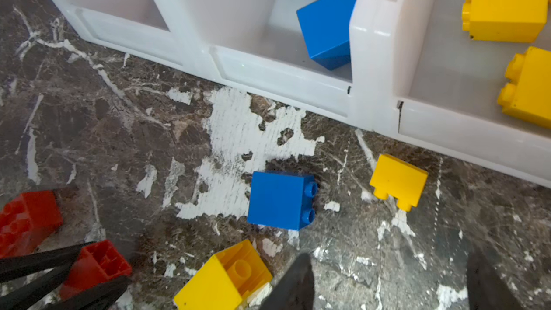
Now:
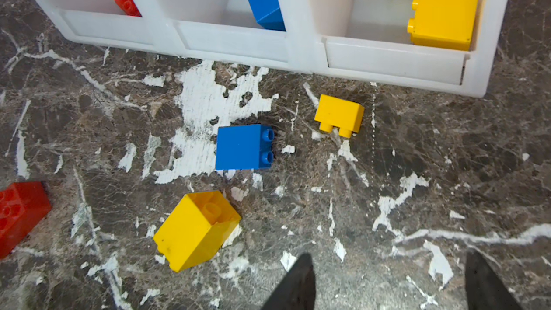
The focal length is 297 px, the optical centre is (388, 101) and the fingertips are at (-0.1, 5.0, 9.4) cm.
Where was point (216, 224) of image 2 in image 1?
[245, 293]
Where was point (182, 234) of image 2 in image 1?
[207, 301]
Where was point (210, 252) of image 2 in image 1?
out of view
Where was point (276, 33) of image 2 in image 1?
[337, 81]
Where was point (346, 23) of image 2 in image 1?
[415, 68]
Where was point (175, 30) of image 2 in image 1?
[210, 56]
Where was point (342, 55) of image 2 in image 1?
[418, 122]
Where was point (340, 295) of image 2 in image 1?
out of view
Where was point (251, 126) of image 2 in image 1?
[292, 176]
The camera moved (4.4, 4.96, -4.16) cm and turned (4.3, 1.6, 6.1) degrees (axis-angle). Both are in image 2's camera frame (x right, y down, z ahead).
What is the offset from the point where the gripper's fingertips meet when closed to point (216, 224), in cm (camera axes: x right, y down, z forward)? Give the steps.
Match in image 1: (245, 293)
Lens distortion: small
Corrected for the turn = (245, 293) rotated by (-4.3, -1.6, -6.1) degrees = (250, 345)
Shift in y = 345 - 224 = 121 px
Pixels from centre = 345 - 101 = 244 px
Depth = (focal length × move down - pixels from centre × move ahead) / shift = (297 × 4.96 - 244 × (-4.16)) / 121 = (1473.12 - (-1015.04)) / 121 = 2488.16 / 121 = 20.6 cm
Right of the camera ≈ -12.0 cm
Down from the camera ≈ 8.0 cm
Offset = (right, down, depth) - fingertips = (-12.0, 8.0, 20.6) - (-0.1, 5.0, 9.4) = (-11.9, 3.0, 11.2) cm
Would closing now pinch that exact spot? no
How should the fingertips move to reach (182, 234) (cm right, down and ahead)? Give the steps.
Match in image 1: (207, 301)
Lens distortion: small
Corrected for the turn = (207, 301) rotated by (-4.3, -1.6, -6.1) degrees = (210, 360)
Shift in y = 360 - 234 = 126 px
Pixels from centre = 360 - 101 = 259 px
Depth = (focal length × move down - pixels from centre × move ahead) / shift = (297 × 4.96 - 259 × (-4.16)) / 126 = (1473.12 - (-1077.44)) / 126 = 2550.56 / 126 = 20.2 cm
Right of the camera ≈ -14.1 cm
Down from the camera ≈ 8.5 cm
Offset = (right, down, depth) - fingertips = (-14.1, 8.5, 20.2) - (-0.1, 5.0, 9.4) = (-14.0, 3.5, 10.8) cm
Would closing now pinch that exact spot? no
